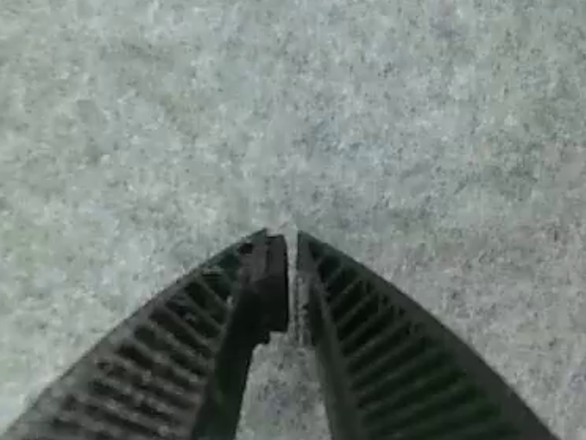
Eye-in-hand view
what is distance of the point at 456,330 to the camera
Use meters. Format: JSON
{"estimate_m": 0.138}
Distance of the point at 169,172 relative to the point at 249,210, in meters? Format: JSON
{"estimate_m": 0.016}
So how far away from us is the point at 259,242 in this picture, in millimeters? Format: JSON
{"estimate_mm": 123}
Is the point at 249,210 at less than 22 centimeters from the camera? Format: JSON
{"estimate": true}
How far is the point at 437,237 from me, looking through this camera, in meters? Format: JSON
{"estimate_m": 0.137}
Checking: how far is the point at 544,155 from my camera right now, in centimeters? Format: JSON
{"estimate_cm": 13.8}
